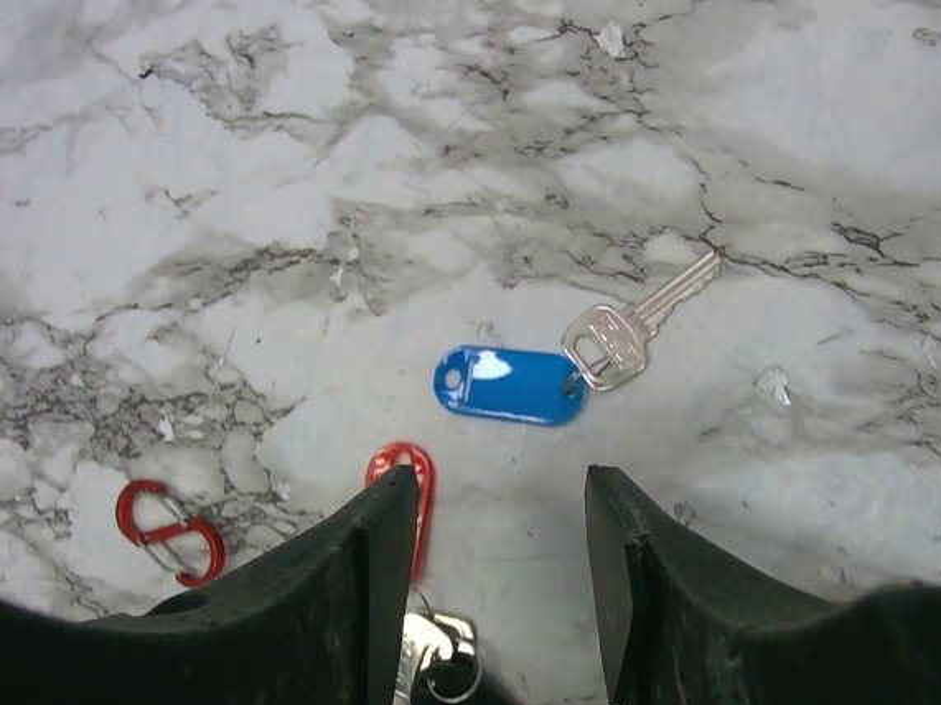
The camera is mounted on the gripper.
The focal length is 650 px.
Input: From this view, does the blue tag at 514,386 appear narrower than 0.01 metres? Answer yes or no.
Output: no
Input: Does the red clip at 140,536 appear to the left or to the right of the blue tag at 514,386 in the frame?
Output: left
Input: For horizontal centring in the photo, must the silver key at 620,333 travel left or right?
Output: left
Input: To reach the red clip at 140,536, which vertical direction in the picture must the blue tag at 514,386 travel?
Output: down
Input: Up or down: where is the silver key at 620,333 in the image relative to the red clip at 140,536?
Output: up
